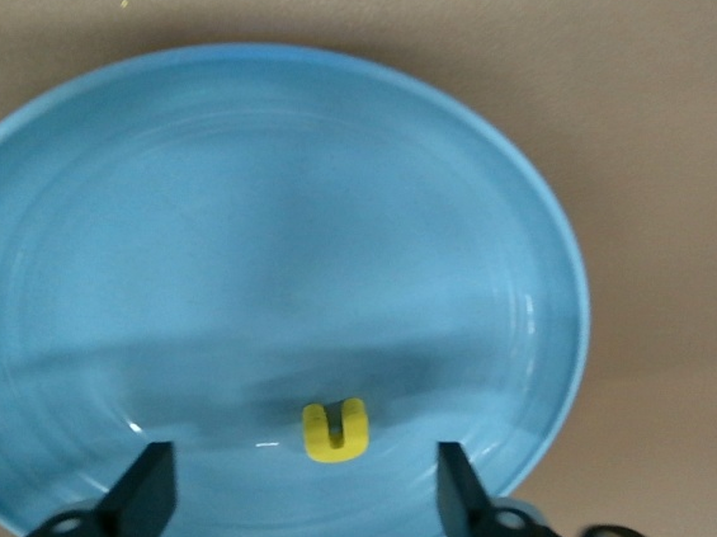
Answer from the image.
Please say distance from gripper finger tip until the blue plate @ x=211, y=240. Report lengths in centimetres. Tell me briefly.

Close to 7.9 cm.

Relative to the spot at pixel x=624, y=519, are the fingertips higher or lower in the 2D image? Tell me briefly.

In the 2D image, the fingertips appear higher than the spot at pixel x=624, y=519.

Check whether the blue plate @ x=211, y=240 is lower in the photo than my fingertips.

No.

